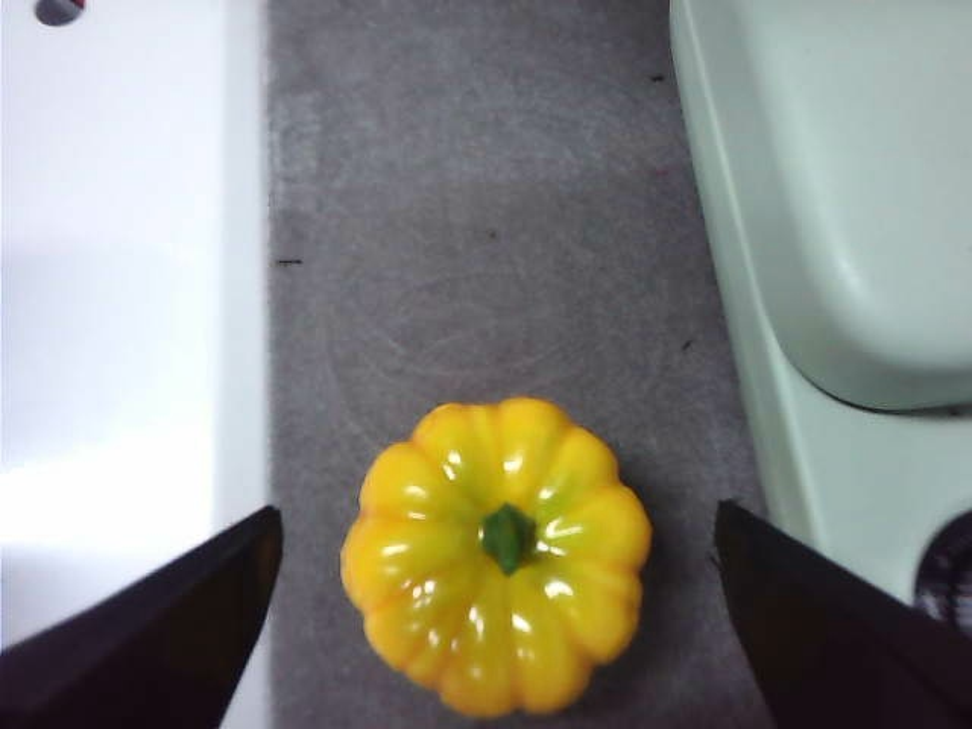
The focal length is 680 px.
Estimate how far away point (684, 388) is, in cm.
22.8
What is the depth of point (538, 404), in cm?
18.2
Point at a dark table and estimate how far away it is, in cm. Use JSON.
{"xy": [486, 228], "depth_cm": 24.8}
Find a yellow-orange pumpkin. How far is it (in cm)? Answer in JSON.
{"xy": [497, 555], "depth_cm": 16.1}
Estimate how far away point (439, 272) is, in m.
0.24
